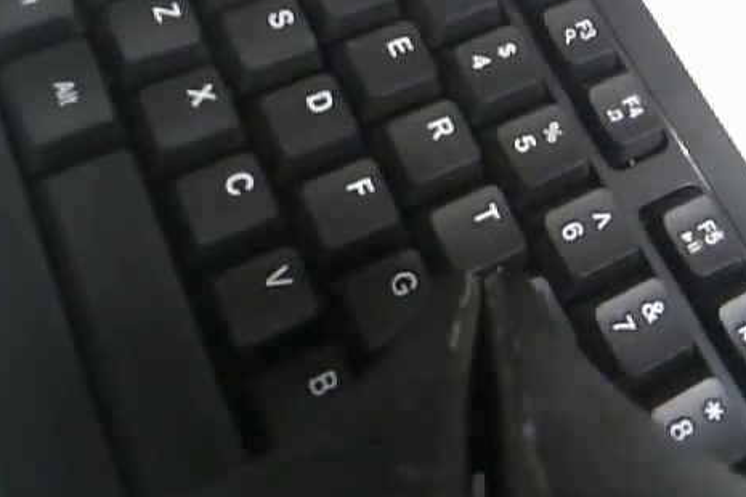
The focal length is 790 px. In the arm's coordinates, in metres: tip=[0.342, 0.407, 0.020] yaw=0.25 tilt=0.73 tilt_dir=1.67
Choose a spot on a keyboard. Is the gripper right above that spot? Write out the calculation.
Keyboard: at (305, 55)
Spot straight below the gripper: (465, 377)
Offset right in the picture ~ -0.032 m
Offset up in the picture ~ 0.059 m
Picture right, in the arm's axes = (cos(yaw), sin(yaw)) = (cos(0.25), sin(0.25)) = (0.969, 0.247)
Picture up, in the arm's axes = (-sin(yaw), cos(yaw)) = (-0.247, 0.969)
Move = offset right * picture right + offset up * picture up = -0.032 * (0.969, 0.247) + 0.059 * (-0.247, 0.969) = (-0.046, 0.049) m
Target = tip + move = (0.342, 0.407) + (-0.046, 0.049) = (0.296, 0.456) m
Length of the move = sqrt((-0.046)**2 + 0.049**2) = 0.067 m
Lined up (within 0.02 m)? 0.067 >= 0.02, so no
